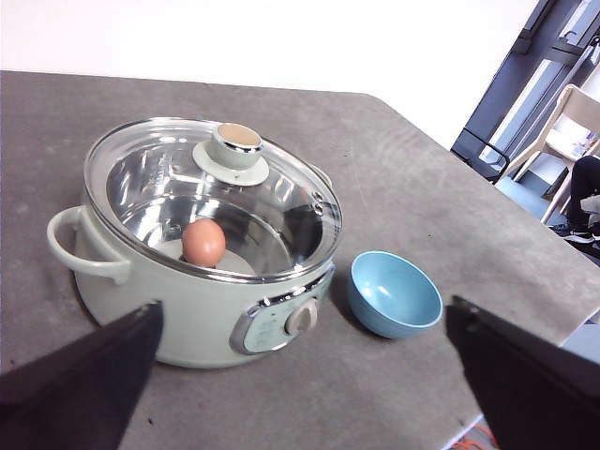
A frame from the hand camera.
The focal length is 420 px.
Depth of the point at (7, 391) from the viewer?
0.079 m

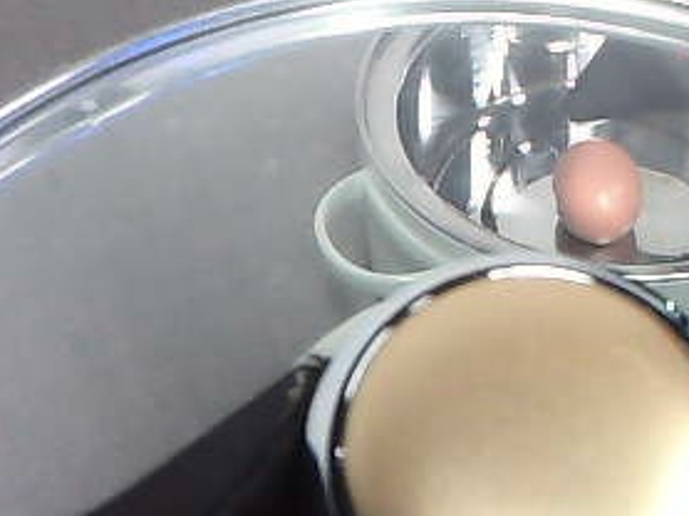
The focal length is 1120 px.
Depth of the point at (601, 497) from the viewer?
0.098 m

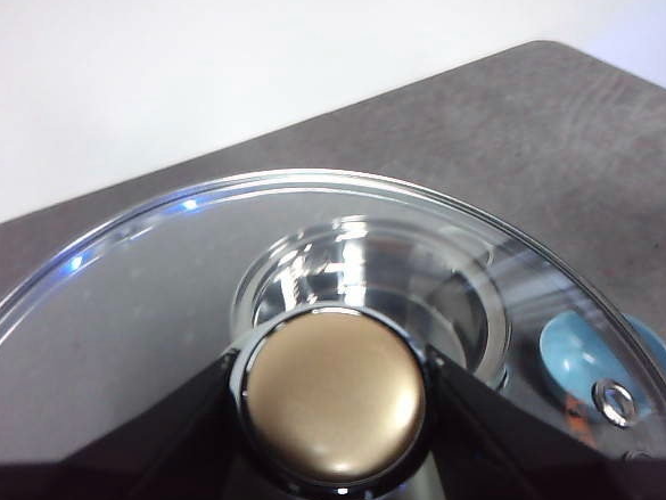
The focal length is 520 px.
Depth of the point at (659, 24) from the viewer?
1.313 m

